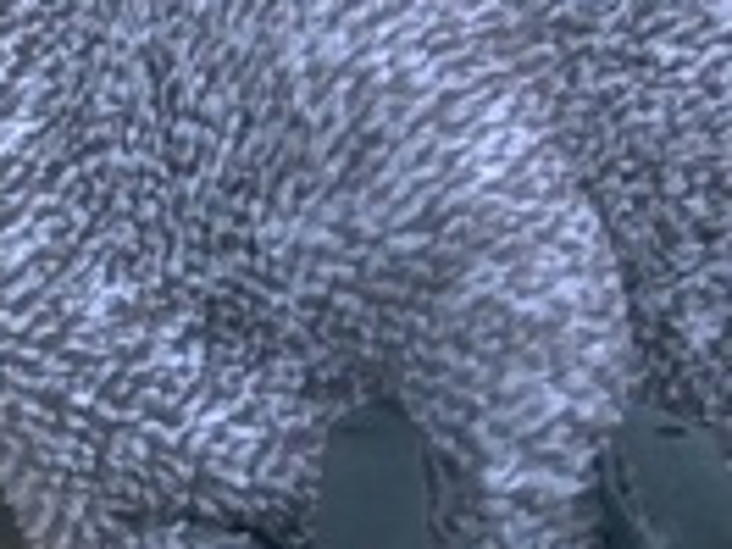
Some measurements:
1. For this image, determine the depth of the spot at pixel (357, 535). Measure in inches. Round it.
roughly 3 in
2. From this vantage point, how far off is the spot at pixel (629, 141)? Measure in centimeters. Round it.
roughly 10 cm
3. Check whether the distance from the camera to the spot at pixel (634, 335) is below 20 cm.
yes
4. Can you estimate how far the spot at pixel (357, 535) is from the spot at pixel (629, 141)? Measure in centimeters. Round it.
roughly 4 cm
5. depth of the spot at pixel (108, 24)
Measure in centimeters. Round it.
roughly 10 cm
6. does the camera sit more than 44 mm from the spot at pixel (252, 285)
yes
